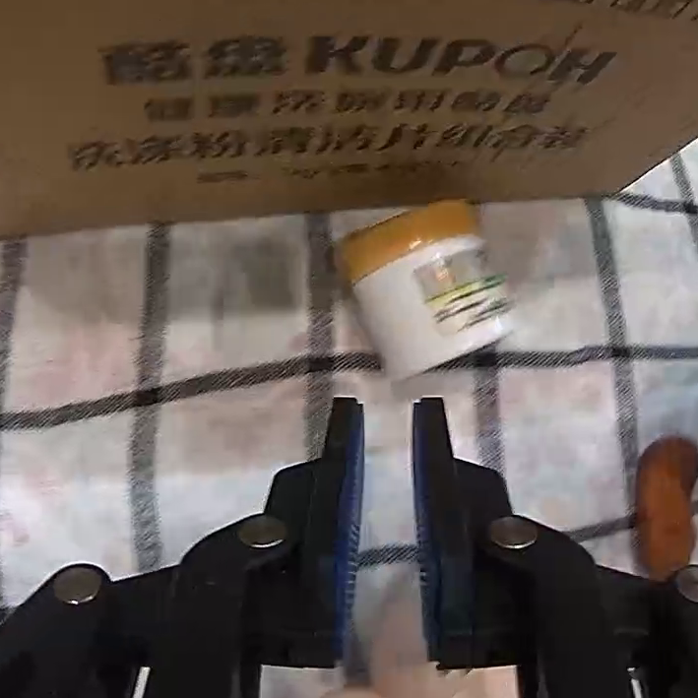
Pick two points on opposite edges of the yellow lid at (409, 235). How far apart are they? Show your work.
True span ≈ 4.0 cm
Endpoints: (339, 262), (473, 211)
Span in the image = sqrt((473 - 339)^2 + (262 - 211)^2) = 143 px
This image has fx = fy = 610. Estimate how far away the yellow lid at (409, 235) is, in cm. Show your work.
Depth = focal length * true span / span in the image = 610 * 4.0 / 143 = 17.1 cm
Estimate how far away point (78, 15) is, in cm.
8.3
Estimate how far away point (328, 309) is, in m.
0.184
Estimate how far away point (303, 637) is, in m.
0.067
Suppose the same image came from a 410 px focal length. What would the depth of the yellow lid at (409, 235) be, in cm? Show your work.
Depth = focal length * true span / span in the image = 410 * 4.0 / 143 = 11.5 cm
